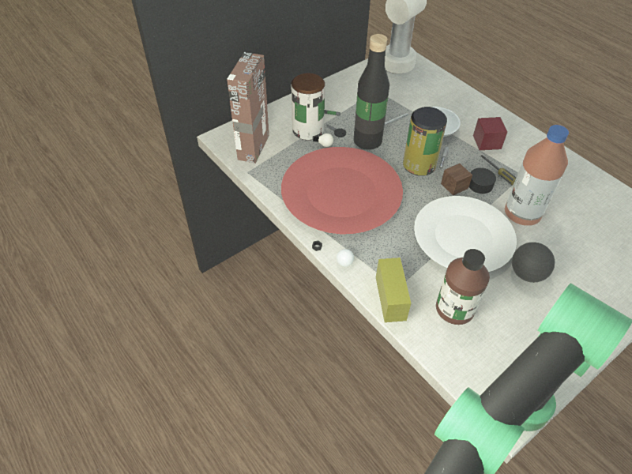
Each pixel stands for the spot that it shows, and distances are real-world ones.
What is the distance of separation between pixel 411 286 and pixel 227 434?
729mm

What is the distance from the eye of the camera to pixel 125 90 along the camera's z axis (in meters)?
2.29

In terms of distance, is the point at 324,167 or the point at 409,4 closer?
the point at 324,167

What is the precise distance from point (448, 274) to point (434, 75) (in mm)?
655

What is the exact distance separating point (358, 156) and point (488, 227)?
11.36 inches

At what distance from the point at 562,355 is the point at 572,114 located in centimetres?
198.6

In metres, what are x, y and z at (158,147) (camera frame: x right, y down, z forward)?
(-0.584, -0.332, 2.075)

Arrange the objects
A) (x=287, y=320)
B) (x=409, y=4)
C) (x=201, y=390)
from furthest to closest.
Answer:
(x=287, y=320)
(x=201, y=390)
(x=409, y=4)

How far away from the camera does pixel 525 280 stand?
918 millimetres

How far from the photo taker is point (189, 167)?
1399 mm

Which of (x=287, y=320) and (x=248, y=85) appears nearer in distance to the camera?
(x=248, y=85)

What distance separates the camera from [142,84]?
7.620 feet

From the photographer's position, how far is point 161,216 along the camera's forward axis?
185.7 cm

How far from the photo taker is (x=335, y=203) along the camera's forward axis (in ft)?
3.41

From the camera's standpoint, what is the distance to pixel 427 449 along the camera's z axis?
1381mm

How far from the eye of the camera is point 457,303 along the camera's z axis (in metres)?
0.84

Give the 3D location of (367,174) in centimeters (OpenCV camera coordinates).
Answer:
(10.1, -12.1, 108.9)
